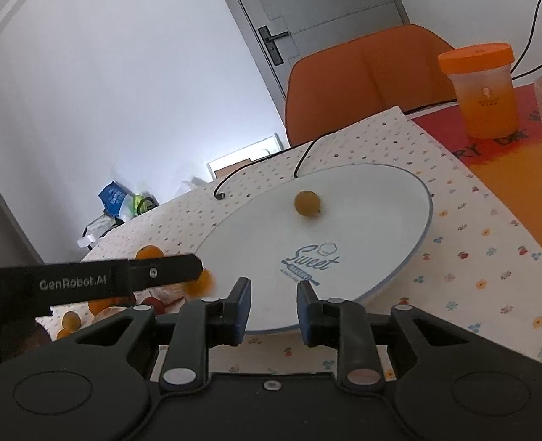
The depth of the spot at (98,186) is 2.06 metres.
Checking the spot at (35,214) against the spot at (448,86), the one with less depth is the spot at (448,86).
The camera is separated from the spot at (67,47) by 1.56 metres.
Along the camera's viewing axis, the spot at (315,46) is 1.48 metres out.
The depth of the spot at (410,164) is 0.33 metres.
